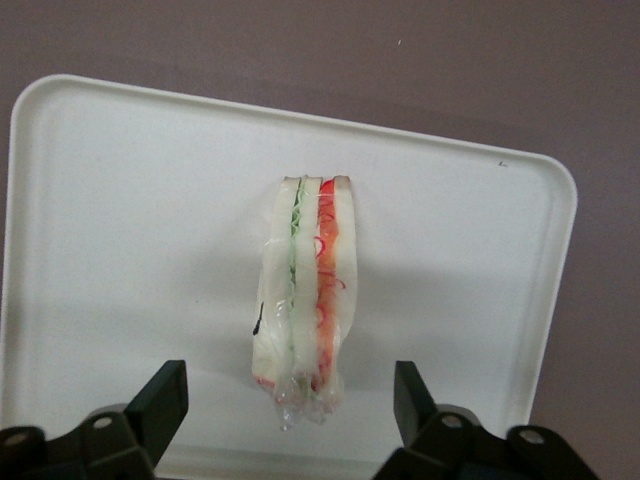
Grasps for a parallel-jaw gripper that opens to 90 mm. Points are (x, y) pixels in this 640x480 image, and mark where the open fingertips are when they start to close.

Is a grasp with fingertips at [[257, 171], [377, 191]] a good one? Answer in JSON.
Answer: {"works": false, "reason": "slips"}

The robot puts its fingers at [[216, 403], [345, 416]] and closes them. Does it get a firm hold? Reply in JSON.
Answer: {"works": false, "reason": "off_balance"}

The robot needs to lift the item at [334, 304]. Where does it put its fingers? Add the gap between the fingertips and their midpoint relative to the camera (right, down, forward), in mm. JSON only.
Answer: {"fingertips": [[241, 287], [367, 301]], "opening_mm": 78, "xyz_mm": [-11, 30, 238]}

